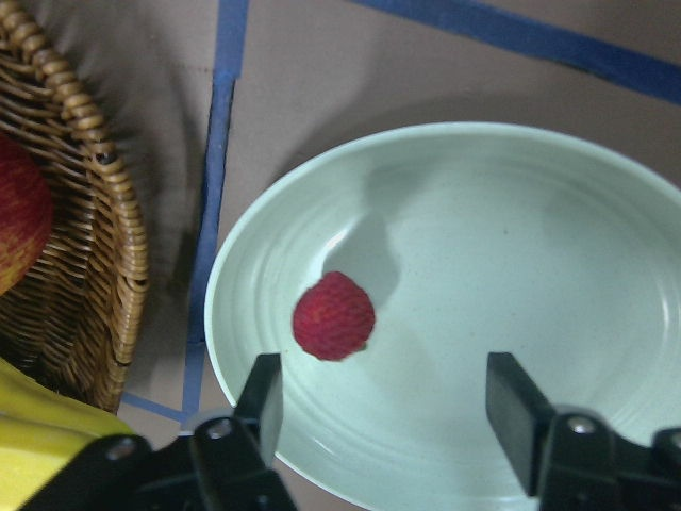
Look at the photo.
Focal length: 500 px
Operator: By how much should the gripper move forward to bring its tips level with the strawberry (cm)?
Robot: 2.3 cm
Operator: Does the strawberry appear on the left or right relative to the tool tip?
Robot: left
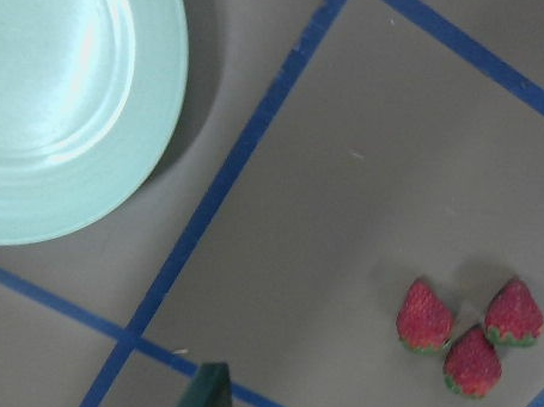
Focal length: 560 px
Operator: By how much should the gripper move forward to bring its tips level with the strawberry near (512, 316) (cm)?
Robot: 14.1 cm
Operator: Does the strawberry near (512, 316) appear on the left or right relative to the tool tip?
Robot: right
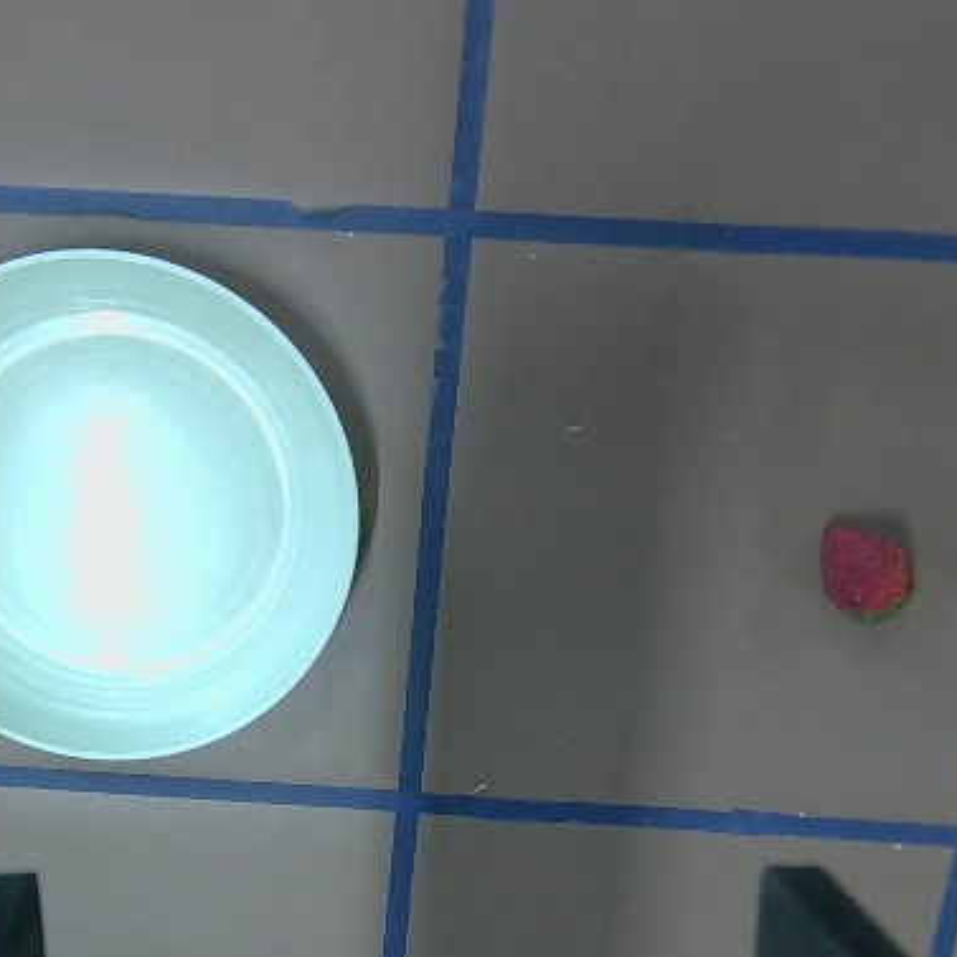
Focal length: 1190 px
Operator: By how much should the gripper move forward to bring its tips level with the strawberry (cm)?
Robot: 30.5 cm
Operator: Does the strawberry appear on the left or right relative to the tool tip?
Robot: right
